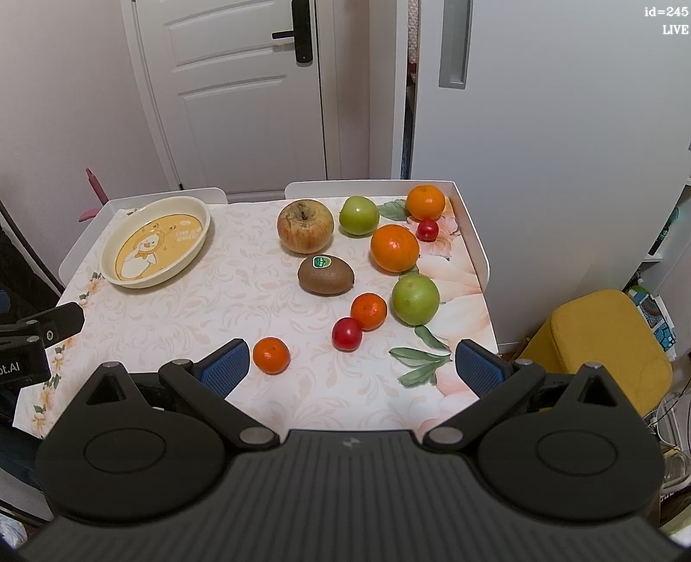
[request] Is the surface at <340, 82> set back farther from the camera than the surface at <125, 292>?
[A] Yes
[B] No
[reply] [A]
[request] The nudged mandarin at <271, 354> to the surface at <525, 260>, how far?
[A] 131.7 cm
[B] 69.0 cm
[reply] [B]
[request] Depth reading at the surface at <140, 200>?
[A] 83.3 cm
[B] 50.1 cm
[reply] [B]
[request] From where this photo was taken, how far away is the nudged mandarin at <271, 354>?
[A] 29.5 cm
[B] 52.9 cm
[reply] [A]
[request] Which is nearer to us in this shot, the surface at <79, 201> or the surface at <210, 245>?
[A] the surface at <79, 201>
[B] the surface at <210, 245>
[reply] [B]
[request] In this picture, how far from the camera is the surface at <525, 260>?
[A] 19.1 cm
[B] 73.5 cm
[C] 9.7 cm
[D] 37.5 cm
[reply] [B]
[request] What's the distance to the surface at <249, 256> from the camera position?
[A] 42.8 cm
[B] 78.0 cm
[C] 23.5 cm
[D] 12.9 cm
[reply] [A]
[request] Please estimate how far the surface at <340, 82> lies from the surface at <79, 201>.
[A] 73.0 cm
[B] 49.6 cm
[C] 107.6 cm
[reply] [C]
